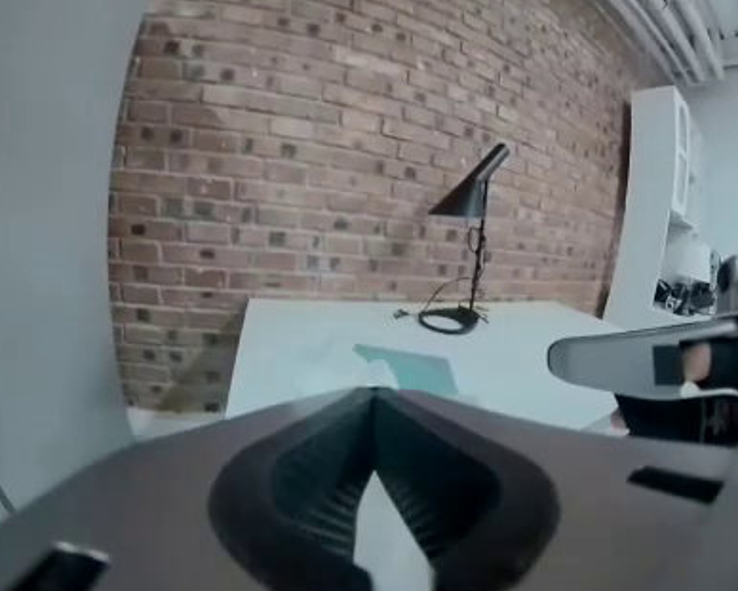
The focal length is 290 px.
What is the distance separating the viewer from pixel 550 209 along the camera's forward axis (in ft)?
3.420

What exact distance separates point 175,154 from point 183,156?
0.020 metres

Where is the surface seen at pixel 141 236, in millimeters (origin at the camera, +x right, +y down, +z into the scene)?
(-566, -129, 595)

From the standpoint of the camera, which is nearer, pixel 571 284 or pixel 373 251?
pixel 373 251

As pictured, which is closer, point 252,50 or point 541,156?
point 252,50

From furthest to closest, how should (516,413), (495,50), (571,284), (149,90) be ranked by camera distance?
(571,284)
(495,50)
(149,90)
(516,413)

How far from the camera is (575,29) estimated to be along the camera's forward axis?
2.677 ft

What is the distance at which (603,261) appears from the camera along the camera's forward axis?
131.8 centimetres

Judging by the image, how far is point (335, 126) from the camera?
26.39 inches

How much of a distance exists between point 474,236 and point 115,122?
106.6 cm

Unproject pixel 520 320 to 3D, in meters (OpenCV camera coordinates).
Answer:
(0.487, 0.090, 0.877)

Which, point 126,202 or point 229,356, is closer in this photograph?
point 126,202

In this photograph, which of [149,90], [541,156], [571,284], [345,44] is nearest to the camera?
[149,90]

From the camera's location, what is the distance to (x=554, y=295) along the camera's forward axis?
3.951ft

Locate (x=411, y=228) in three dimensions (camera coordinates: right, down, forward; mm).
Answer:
(130, -199, 844)

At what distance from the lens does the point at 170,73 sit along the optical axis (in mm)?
484

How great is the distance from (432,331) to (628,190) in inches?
56.06

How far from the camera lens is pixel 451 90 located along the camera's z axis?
0.741 metres

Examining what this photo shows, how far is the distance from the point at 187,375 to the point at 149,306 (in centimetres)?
22.3

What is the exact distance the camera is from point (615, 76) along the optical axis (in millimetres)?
991

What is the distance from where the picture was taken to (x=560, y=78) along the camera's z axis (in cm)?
86.7

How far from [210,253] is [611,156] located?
6.021ft

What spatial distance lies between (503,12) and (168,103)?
116.3 centimetres
